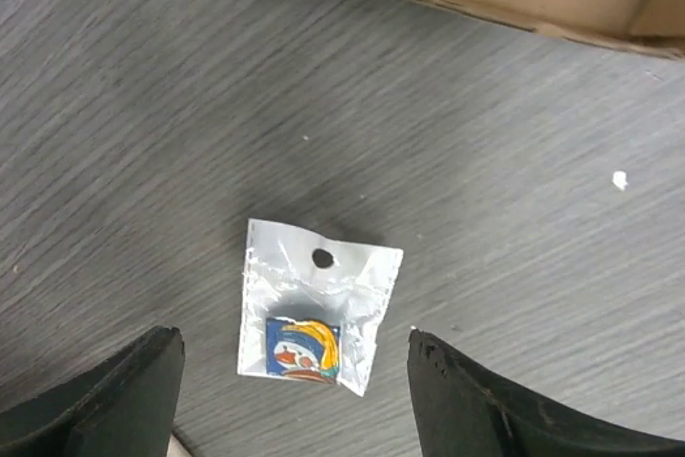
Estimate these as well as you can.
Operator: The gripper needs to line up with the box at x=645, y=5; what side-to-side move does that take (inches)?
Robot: right by 3.6 in
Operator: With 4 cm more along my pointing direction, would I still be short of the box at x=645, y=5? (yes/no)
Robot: yes
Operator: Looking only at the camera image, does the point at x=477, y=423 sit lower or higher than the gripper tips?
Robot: lower
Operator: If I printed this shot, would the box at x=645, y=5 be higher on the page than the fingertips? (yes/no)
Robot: yes
